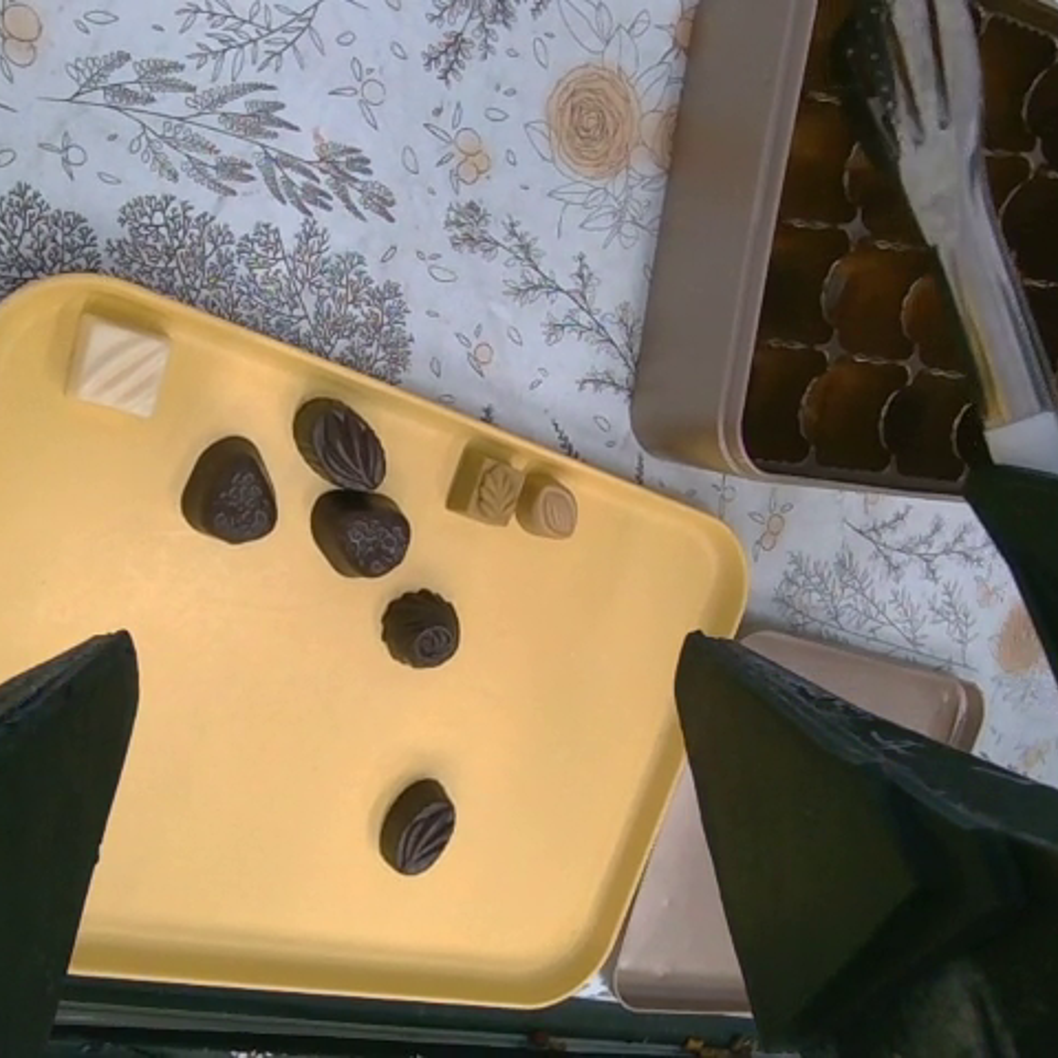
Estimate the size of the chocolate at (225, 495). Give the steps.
True size ≈ 3.3 cm
Edges: (209, 446), (242, 544)
Size in pixels = √((242 − 209)² + (544 − 446)²) = 103 px
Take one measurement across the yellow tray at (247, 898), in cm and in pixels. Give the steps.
True size ≈ 22.3 cm
Edges: (162, 979), (392, 389)
Size in pixels = √((392 − 162)² + (979 − 389)²) = 633 px
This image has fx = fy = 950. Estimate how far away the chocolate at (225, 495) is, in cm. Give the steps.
Distance = focal length × true size ÷ size in pixels = 950 × 3.3 ÷ 103 = 30.4 cm
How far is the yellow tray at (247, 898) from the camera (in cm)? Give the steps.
Distance = focal length × true size ÷ size in pixels = 950 × 22.3 ÷ 633 = 33.5 cm
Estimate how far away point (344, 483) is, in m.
0.317
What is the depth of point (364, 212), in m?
0.316
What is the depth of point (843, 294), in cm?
35.4
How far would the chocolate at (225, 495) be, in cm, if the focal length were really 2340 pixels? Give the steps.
Distance = focal length × true size ÷ size in pixels = 2340 × 3.3 ÷ 103 = 75.0 cm
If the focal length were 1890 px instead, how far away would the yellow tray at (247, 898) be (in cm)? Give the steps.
Distance = focal length × true size ÷ size in pixels = 1890 × 22.3 ÷ 633 = 66.6 cm
